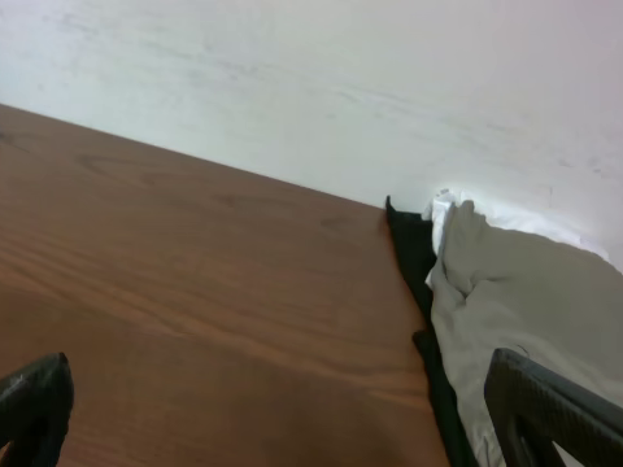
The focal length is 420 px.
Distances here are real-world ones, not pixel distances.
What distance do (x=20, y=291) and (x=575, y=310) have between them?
0.52 metres

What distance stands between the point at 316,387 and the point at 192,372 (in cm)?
9.2

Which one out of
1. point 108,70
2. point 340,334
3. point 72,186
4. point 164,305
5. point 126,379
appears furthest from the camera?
point 108,70

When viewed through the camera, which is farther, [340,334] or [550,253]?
[550,253]

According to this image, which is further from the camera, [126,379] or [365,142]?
[365,142]

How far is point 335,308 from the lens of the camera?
404mm

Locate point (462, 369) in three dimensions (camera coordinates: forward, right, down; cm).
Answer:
(35.7, 12.3, 11.1)

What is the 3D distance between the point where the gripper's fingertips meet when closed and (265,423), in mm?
206

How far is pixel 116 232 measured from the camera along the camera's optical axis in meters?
0.41

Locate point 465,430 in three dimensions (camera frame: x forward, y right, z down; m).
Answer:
(0.312, 0.110, 0.142)

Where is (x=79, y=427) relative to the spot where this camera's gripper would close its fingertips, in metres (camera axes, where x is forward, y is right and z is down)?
(0.142, -0.129, 0.081)

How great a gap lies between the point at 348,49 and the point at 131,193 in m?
0.33

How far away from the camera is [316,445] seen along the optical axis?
0.27 m

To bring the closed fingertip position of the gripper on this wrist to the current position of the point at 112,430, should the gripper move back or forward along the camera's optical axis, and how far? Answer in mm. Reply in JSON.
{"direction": "forward", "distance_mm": 148}

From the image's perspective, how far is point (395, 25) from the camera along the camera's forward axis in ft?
1.72

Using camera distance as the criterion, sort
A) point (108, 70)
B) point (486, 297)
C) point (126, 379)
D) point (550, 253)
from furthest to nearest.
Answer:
point (108, 70)
point (550, 253)
point (486, 297)
point (126, 379)

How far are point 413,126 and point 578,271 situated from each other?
0.859 feet

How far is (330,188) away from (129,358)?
1.339ft

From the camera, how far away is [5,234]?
36.1 centimetres

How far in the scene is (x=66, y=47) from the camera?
1.884 ft

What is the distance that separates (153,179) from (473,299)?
398 millimetres

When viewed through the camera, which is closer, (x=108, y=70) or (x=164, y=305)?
(x=164, y=305)

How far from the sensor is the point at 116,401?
25.8 cm

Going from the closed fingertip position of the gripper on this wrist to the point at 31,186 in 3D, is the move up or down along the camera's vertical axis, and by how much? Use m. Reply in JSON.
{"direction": "up", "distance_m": 0.087}

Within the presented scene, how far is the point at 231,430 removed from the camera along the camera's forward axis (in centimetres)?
26.5

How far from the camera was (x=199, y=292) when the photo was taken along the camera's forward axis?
368 millimetres

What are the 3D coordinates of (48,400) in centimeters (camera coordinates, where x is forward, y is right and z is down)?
(8.2, -5.4, 3.4)
